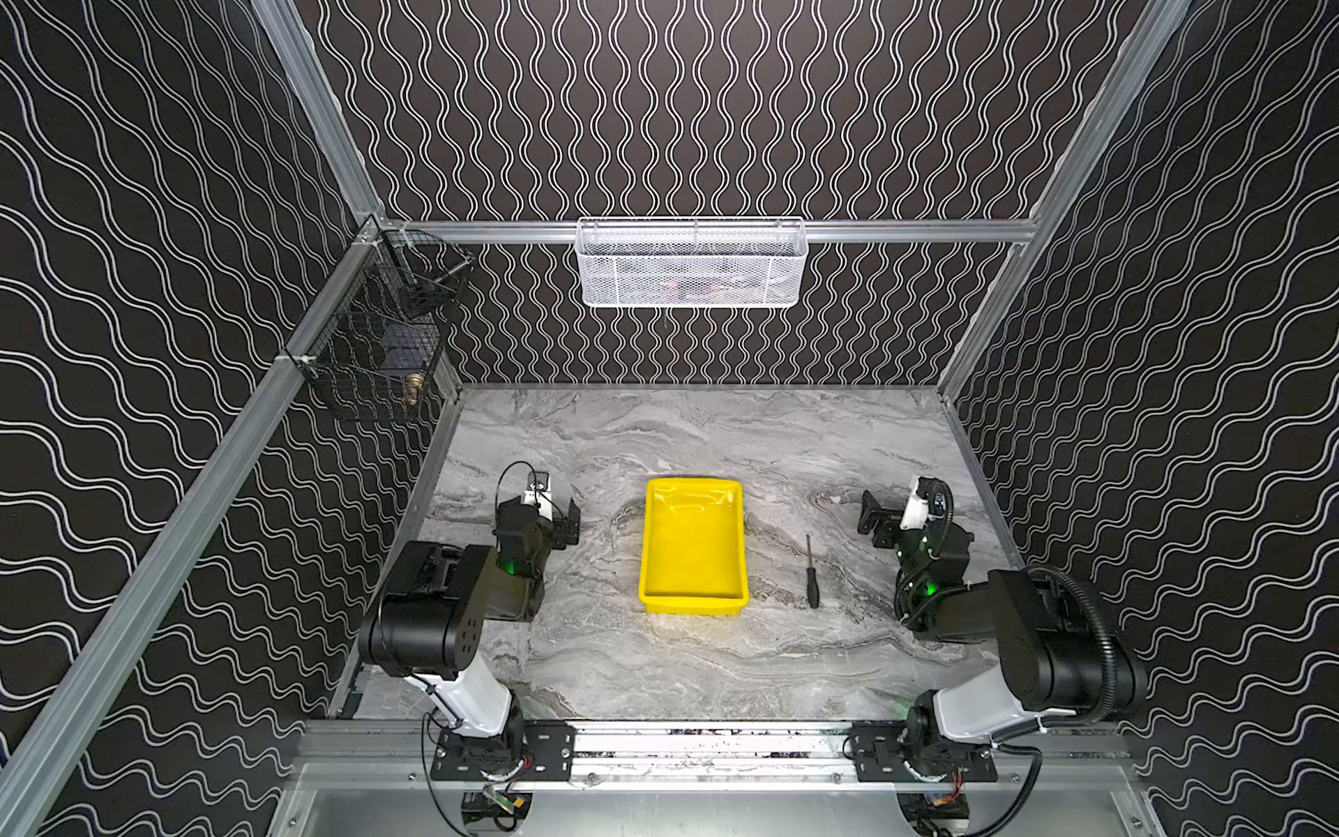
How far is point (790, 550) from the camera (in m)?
0.97
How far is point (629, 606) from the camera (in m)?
0.90
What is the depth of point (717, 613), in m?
0.89
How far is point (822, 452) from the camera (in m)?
1.11
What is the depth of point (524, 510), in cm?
78.0
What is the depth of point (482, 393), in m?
1.23
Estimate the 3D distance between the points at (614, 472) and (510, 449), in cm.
23.5
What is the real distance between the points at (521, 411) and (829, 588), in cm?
75.6
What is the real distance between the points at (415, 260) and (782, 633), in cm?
96.8
